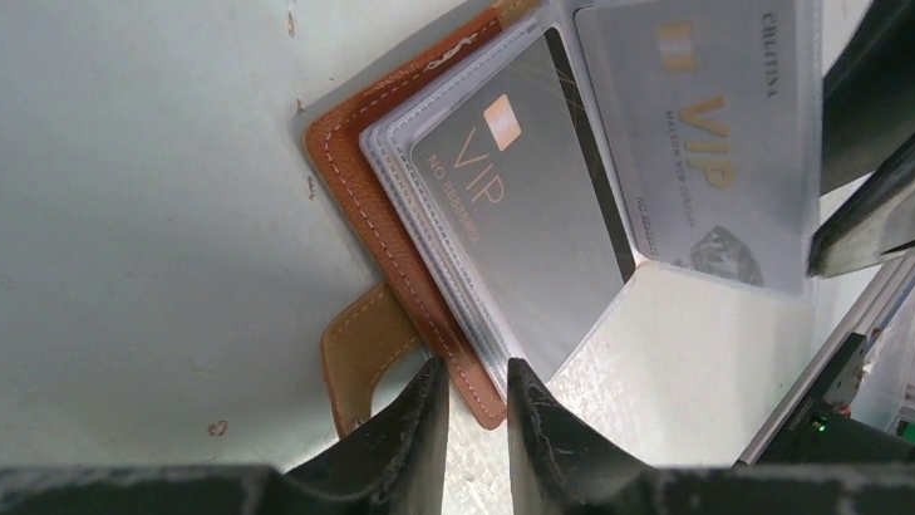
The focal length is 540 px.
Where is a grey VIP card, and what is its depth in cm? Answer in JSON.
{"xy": [711, 119], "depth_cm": 13.1}
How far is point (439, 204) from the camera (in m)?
0.124
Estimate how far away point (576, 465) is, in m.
0.076
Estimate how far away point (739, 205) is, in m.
0.140
